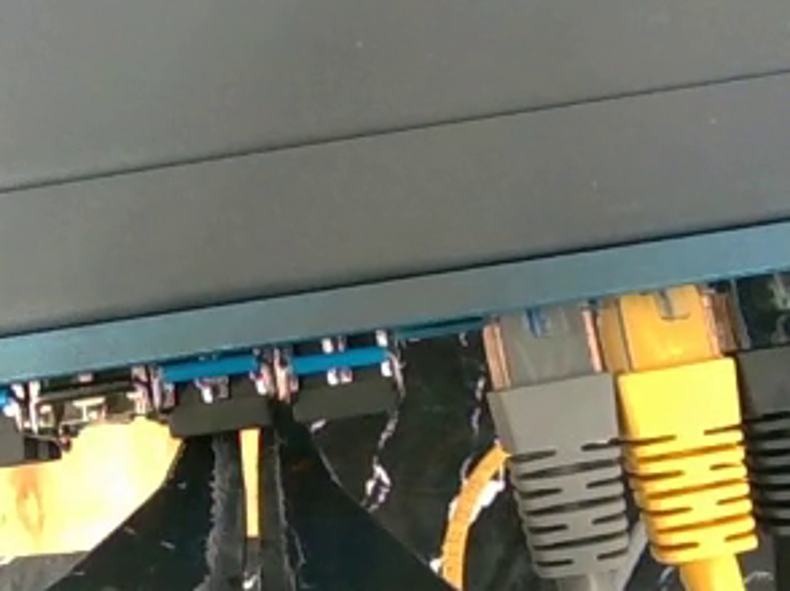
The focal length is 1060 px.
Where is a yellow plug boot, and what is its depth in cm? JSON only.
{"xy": [678, 401], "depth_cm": 12.2}
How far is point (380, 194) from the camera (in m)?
0.12
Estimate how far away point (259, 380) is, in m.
0.12
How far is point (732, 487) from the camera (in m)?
0.12
